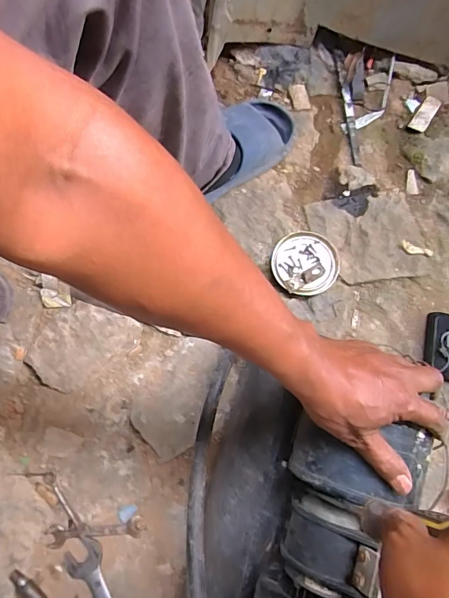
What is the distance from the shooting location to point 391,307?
679 millimetres

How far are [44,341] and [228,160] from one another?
0.39 metres

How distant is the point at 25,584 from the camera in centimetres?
58.1

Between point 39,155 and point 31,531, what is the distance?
615 mm

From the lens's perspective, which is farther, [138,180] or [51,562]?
[51,562]

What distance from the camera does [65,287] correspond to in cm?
67.4

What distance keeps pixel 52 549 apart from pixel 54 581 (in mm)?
41

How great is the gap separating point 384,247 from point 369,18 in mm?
382

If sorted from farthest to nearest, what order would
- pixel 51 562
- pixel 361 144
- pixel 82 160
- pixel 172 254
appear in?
1. pixel 361 144
2. pixel 51 562
3. pixel 172 254
4. pixel 82 160

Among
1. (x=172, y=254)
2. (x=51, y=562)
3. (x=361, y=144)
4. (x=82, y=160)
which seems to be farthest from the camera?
(x=361, y=144)

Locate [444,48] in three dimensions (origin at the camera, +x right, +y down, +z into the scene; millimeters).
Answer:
(377, -429, 732)

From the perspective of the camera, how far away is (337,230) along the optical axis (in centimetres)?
70.8

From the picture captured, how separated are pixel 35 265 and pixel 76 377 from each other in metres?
0.48

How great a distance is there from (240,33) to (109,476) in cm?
73.5

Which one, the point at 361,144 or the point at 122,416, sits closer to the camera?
the point at 122,416

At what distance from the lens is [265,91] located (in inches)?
29.63

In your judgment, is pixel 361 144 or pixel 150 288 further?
pixel 361 144

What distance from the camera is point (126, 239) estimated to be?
0.22 m

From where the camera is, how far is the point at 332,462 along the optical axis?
37.8 cm

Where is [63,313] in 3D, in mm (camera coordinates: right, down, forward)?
(-252, 23, 666)

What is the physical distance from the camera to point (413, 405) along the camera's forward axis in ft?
1.15

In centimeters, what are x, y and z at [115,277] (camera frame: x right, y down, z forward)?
(-5.8, -1.2, 22.7)

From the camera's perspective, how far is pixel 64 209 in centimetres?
19.9
